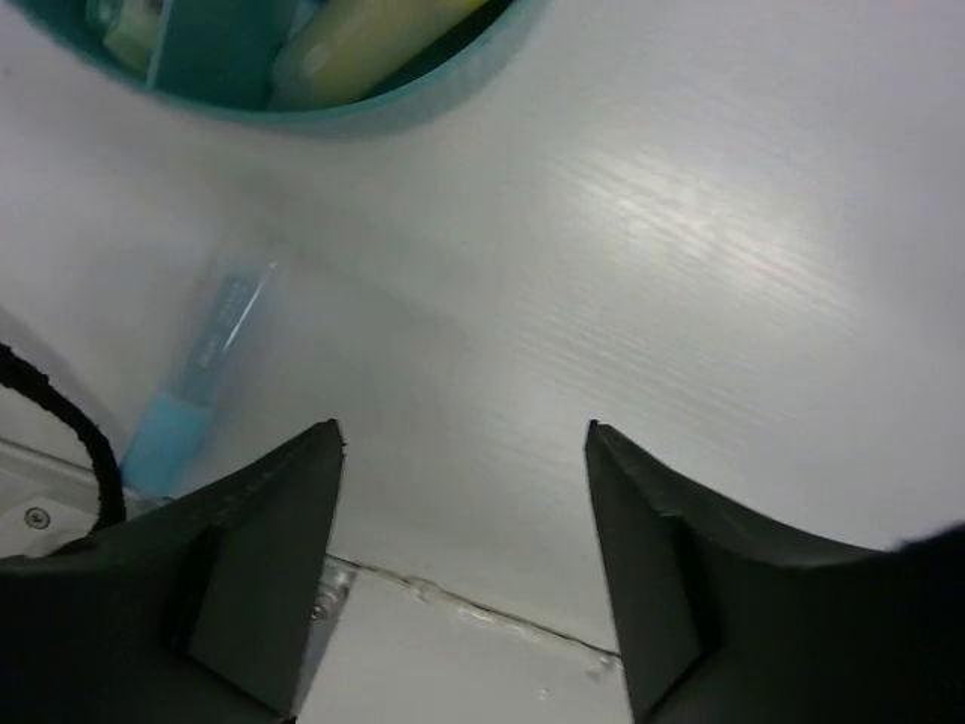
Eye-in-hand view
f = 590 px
the yellow marker at column 356, row 41 vs the blue cap at column 172, row 430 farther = blue cap
required jaw opening for the blue cap at column 172, row 430 (metres) = 0.023
line length the blue cap at column 172, row 430 to the yellow marker at column 356, row 41 (metres) = 0.162
